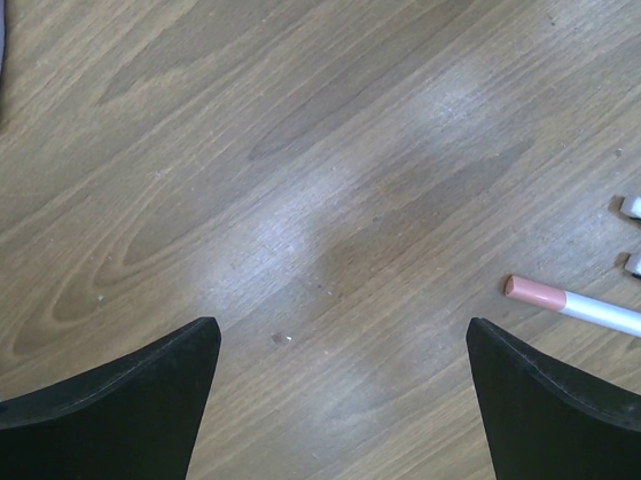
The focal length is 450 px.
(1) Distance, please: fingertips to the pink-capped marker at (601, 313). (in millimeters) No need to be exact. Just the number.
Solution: 167
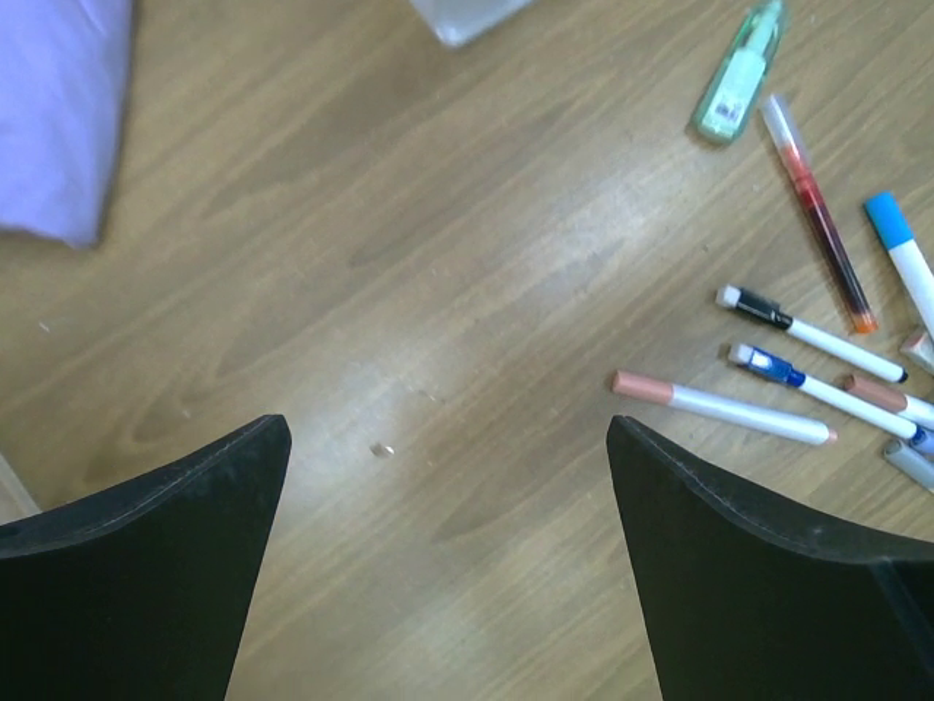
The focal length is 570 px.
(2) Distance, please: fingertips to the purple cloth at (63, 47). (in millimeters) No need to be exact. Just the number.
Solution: 303
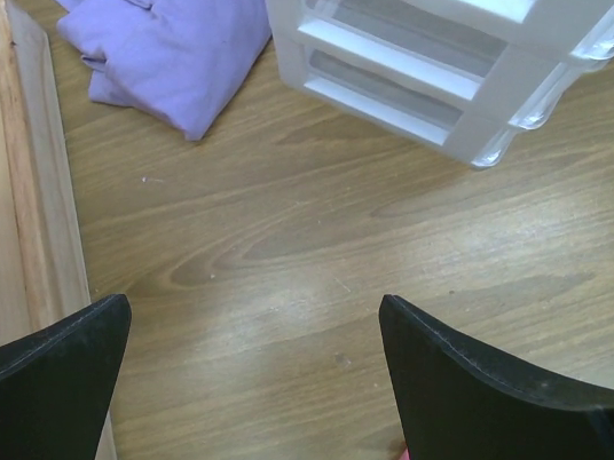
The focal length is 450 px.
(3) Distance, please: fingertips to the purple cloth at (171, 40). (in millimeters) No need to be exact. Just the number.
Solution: 245
